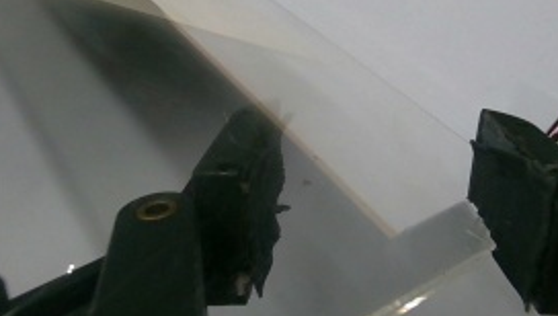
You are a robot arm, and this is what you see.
Tell me how far into the scene the top plate at column 429, row 241 sits, measured from the camera. In cm, please. Roughly is fine. Answer: Around 15 cm
Tell me how far into the scene the point at column 44, row 152 sits, measured from the camera. In cm, please. Roughly is fine. Answer: Around 19 cm
Tell me how far into the scene the point at column 333, row 292 sits, measured from the camera. In cm, please. Roughly is fine. Answer: Around 15 cm
